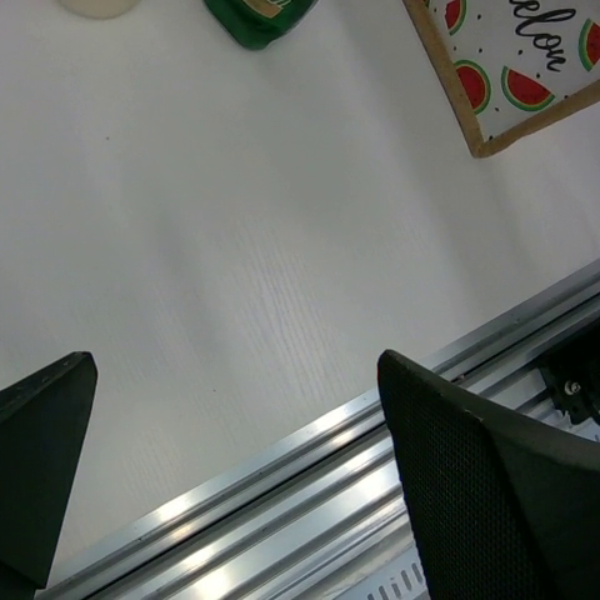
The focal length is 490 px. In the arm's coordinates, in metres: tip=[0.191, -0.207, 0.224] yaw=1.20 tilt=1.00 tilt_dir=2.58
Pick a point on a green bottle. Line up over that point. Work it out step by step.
Green bottle: pixel (254, 21)
Going straight down, the gripper lands at: (155, 356)
Error right in the picture ≈ 0.063 m
Error up in the picture ≈ 0.239 m
Picture right, in the arm's axes = (cos(yaw), sin(yaw)) = (cos(1.20), sin(1.20)) = (0.362, 0.932)
Picture up, in the arm's axes = (-sin(yaw), cos(yaw)) = (-0.932, 0.362)
Move = error right * picture right + error up * picture up = 0.063 * (0.362, 0.932) + 0.239 * (-0.932, 0.362) = (-0.200, 0.145) m
Target = tip + move = (0.191, -0.207) + (-0.200, 0.145) = (-0.009, -0.062) m
Distance to move = sqrt((-0.200)^2 + 0.145^2) = 0.247 m
Already lined up (within 0.02 m)? 0.247 >= 0.02, so no
